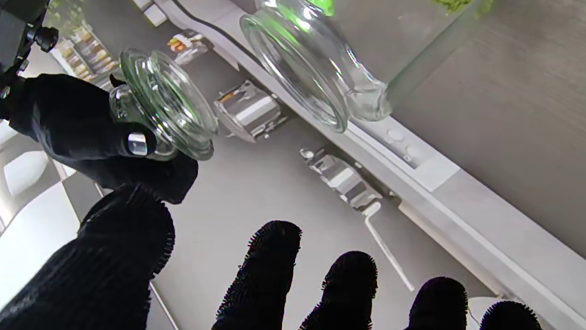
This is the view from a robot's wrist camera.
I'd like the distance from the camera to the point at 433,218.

The depth of the point at 433,218 is 19.4 inches.

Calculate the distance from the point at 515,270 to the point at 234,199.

The segment joining the point at 515,270 and the point at 234,199 has a length of 15.7 inches.

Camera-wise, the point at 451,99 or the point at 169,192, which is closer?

Between the point at 451,99 and the point at 169,192, the one closer to the camera is the point at 169,192.

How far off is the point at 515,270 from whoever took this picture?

In this image, the depth of the point at 515,270 is roughly 17.1 inches.

